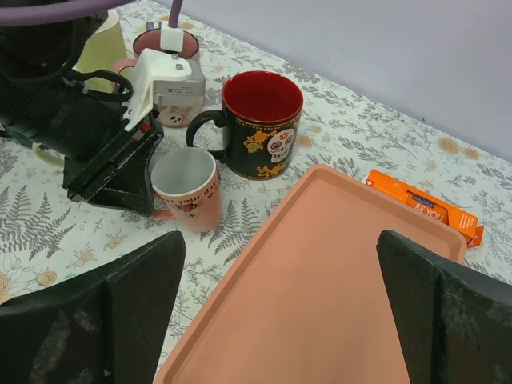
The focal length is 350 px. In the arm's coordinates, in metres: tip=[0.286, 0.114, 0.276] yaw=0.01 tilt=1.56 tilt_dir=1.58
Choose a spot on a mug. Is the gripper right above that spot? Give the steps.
Mug: at (263, 148)
Going straight down, the gripper lands at: (251, 372)
Offset right in the picture ~ -0.002 m
Offset up in the picture ~ 0.248 m
Picture right, in the arm's axes = (cos(yaw), sin(yaw)) = (cos(0.01), sin(0.01)) = (1.000, 0.010)
Picture up, in the arm's axes = (-sin(yaw), cos(yaw)) = (-0.010, 1.000)
Move = offset right * picture right + offset up * picture up = -0.002 * (1.000, 0.010) + 0.248 * (-0.010, 1.000) = (-0.004, 0.248) m
Target = tip + move = (0.286, 0.114) + (-0.004, 0.248) = (0.282, 0.362) m
Length of the move = sqrt((-0.004)**2 + 0.248**2) = 0.248 m
Lined up (within 0.02 m)? 0.248 >= 0.02, so no
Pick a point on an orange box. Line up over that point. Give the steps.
Orange box: at (398, 190)
Going straight down, the gripper lands at: (251, 372)
Offset right in the picture ~ 0.187 m
Offset up in the picture ~ 0.227 m
Picture right, in the arm's axes = (cos(yaw), sin(yaw)) = (cos(0.01), sin(0.01)) = (1.000, 0.010)
Picture up, in the arm's axes = (-sin(yaw), cos(yaw)) = (-0.010, 1.000)
Move = offset right * picture right + offset up * picture up = 0.187 * (1.000, 0.010) + 0.227 * (-0.010, 1.000) = (0.185, 0.229) m
Target = tip + move = (0.286, 0.114) + (0.185, 0.229) = (0.471, 0.343) m
Length of the move = sqrt(0.185**2 + 0.229**2) = 0.294 m
Lined up to begin with (within 0.02 m)? 0.294 >= 0.02, so no
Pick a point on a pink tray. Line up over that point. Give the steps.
Pink tray: at (292, 326)
Going straight down, the gripper lands at: (251, 372)
Offset right in the picture ~ 0.041 m
Offset up in the picture ~ 0.047 m
Picture right, in the arm's axes = (cos(yaw), sin(yaw)) = (cos(0.01), sin(0.01)) = (1.000, 0.010)
Picture up, in the arm's axes = (-sin(yaw), cos(yaw)) = (-0.010, 1.000)
Move = offset right * picture right + offset up * picture up = 0.041 * (1.000, 0.010) + 0.047 * (-0.010, 1.000) = (0.041, 0.047) m
Target = tip + move = (0.286, 0.114) + (0.041, 0.047) = (0.327, 0.161) m
Length of the move = sqrt(0.041**2 + 0.047**2) = 0.062 m
Lined up to begin with (within 0.02 m)? 0.062 >= 0.02, so no
